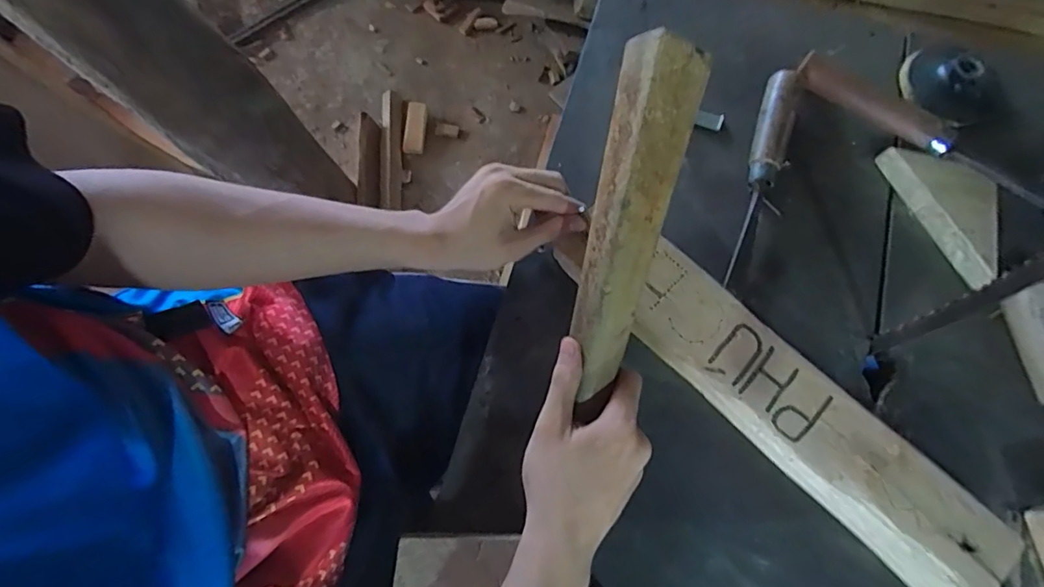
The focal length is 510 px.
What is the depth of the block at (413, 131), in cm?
131.7
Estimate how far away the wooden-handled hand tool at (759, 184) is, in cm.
46.9
